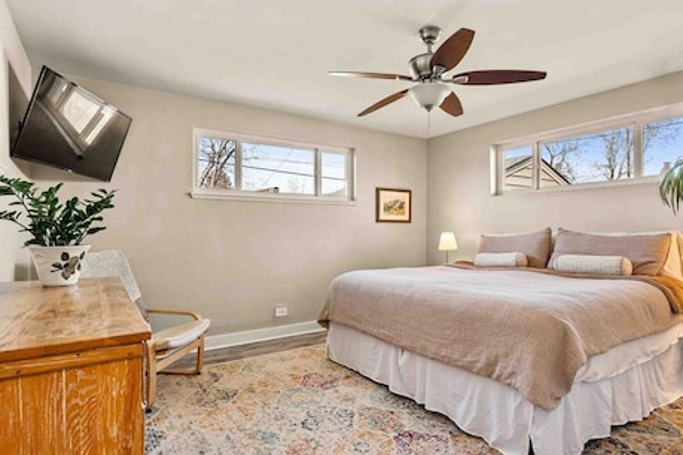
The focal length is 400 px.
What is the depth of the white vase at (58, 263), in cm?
152.5
